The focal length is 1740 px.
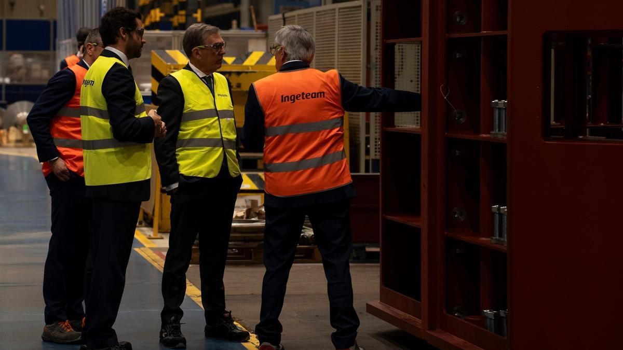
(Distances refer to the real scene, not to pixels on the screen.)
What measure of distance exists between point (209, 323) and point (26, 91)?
41.4 meters

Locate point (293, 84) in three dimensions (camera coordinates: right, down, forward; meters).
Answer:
(-0.10, -0.49, 9.46)

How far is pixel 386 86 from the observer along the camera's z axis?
10507mm

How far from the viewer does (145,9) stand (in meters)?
50.8

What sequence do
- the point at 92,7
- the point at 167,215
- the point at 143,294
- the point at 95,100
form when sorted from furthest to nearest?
the point at 92,7 > the point at 167,215 > the point at 143,294 > the point at 95,100

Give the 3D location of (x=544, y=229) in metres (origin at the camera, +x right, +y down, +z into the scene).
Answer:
(1.08, 0.25, 8.12)

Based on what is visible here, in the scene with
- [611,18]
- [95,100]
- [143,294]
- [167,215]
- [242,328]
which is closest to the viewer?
[611,18]

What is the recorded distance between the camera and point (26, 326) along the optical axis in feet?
37.7

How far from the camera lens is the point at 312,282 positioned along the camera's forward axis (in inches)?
569

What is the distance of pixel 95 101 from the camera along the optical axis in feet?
30.6

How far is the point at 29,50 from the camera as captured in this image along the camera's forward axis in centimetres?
5489

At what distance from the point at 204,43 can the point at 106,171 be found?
49.7 inches

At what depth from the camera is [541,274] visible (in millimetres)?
8163

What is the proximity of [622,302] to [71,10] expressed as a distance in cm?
3653

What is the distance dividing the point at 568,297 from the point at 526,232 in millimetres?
365

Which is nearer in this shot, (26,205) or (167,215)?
(167,215)

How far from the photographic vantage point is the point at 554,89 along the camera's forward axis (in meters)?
11.3

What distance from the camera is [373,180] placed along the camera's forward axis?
633 inches

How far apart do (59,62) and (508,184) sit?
3739 centimetres

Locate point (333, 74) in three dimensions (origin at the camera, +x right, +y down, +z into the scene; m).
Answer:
(0.12, -0.55, 9.55)

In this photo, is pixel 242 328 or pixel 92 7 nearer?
pixel 242 328

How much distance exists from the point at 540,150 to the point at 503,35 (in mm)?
823
